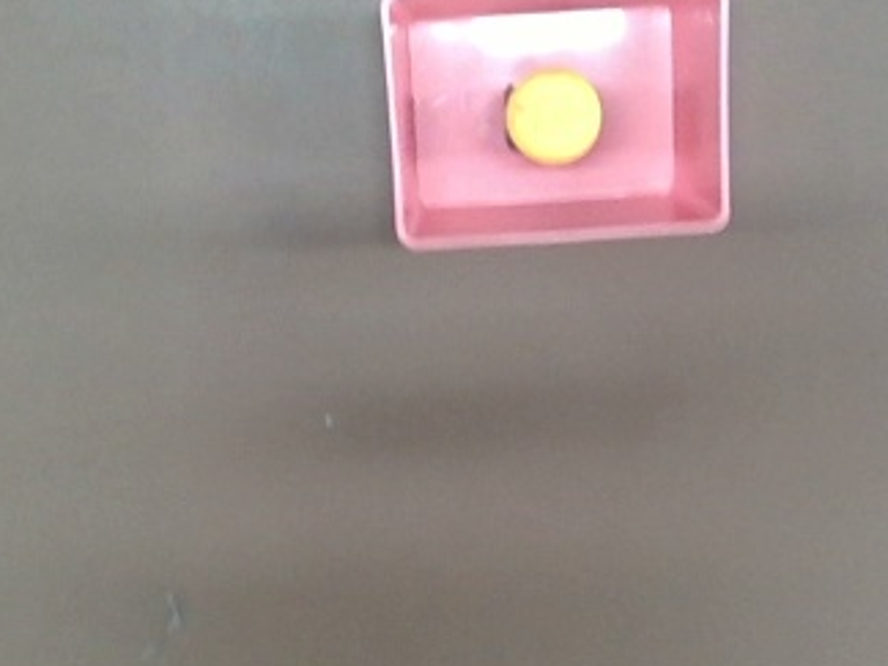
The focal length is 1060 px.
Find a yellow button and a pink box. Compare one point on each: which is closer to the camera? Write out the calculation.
Yellow button: pixel (552, 111), depth ≈ 44.1 cm
Pink box: pixel (642, 31), depth ≈ 51.1 cm
Comparison: 44.1 < 51.1
Answer: yellow button
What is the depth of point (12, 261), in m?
0.535
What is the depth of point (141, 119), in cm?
52.0
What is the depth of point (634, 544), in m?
0.569
